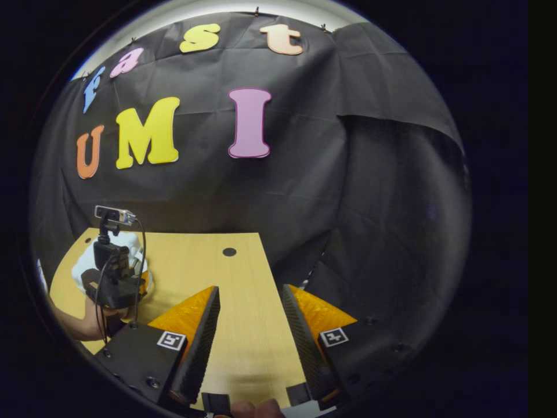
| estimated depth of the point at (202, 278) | 57.2cm |
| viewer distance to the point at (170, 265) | 59.9cm |
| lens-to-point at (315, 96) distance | 73.6cm |
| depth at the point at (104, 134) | 52.8cm |
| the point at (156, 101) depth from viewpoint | 56.9cm |
